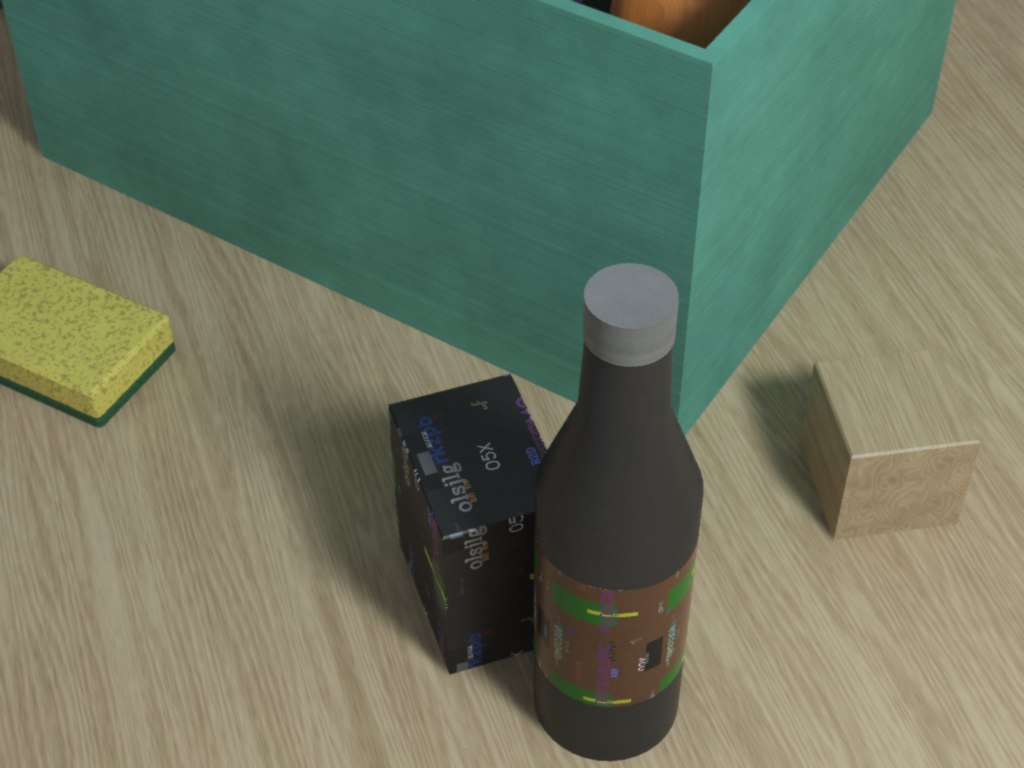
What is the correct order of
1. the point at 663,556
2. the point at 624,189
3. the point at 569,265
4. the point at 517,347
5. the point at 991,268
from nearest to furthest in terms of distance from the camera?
the point at 663,556 → the point at 624,189 → the point at 569,265 → the point at 517,347 → the point at 991,268

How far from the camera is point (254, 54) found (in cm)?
79.8

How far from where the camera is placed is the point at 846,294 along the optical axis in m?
0.881

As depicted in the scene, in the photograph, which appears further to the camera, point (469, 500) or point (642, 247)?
point (642, 247)

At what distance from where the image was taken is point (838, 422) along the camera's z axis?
74.5 cm

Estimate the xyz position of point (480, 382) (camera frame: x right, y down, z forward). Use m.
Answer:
(-0.013, -0.001, 0.712)

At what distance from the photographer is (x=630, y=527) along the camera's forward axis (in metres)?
0.592

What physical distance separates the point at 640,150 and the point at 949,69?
0.381 m

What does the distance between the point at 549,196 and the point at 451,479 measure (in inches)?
5.64

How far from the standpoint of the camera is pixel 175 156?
88.7 cm

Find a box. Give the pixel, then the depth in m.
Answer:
(469, 515), 0.664 m

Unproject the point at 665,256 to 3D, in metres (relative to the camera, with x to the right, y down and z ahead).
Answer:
(0.065, -0.054, 0.731)

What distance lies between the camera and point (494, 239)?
786 millimetres

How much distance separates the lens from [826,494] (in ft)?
2.542

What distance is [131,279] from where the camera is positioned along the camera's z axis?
891mm

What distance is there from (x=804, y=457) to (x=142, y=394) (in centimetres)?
31.7

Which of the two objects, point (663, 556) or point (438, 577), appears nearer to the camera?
point (663, 556)

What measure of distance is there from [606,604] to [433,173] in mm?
247
